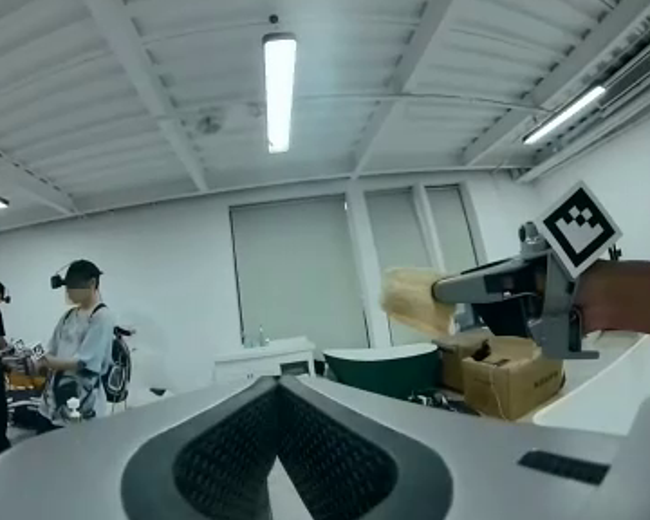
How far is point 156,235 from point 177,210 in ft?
1.422

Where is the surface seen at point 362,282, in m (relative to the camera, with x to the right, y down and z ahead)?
(0.474, 0.289, 3.515)

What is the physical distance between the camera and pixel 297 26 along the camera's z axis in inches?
55.62

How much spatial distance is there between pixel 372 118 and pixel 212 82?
63.97 inches

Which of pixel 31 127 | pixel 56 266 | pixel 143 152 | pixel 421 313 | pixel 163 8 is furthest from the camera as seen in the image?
pixel 56 266

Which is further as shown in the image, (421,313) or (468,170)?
(468,170)

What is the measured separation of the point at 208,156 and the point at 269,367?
235.1 centimetres

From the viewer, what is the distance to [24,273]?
2.419 m

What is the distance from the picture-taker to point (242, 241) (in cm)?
331.3

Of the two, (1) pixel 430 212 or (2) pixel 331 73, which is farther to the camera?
(1) pixel 430 212

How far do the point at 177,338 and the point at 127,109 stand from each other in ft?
8.189

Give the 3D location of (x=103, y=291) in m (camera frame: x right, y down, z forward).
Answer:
(-2.716, 0.436, 2.710)

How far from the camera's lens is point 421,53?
1661mm

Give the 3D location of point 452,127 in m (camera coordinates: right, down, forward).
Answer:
(1.604, -1.587, 3.079)

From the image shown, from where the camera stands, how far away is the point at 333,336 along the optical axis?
334.8 cm

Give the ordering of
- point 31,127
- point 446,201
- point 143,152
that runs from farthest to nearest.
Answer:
point 446,201
point 143,152
point 31,127

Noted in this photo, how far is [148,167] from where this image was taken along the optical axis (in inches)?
100.43

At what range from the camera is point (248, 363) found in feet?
8.289

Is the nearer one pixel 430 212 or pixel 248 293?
pixel 248 293

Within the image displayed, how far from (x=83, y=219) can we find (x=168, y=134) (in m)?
2.243

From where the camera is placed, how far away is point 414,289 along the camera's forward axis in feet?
1.043

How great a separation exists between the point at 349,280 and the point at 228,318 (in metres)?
1.576

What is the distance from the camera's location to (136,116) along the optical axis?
1.773 metres
